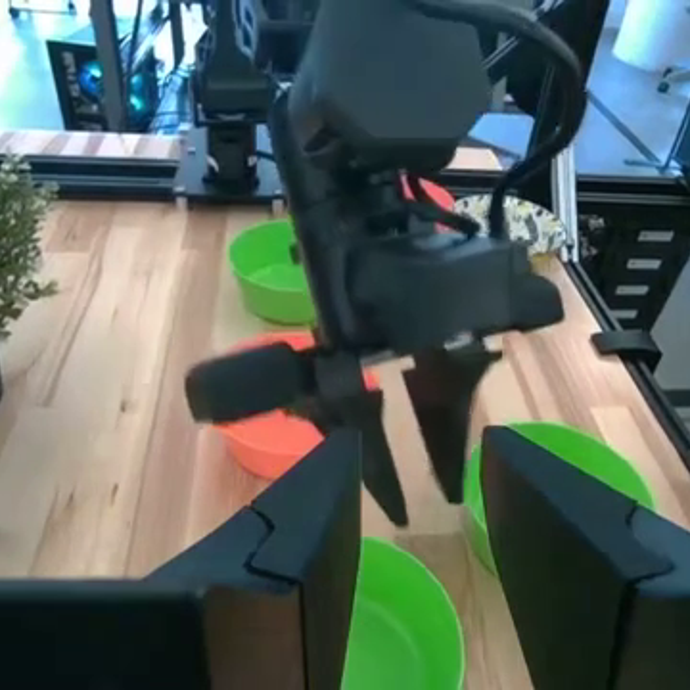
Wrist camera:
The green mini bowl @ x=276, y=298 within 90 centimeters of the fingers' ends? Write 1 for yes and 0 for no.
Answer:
1
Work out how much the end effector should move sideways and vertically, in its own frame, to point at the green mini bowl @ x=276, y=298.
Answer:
left by 9.1 centimeters; down by 8.5 centimeters
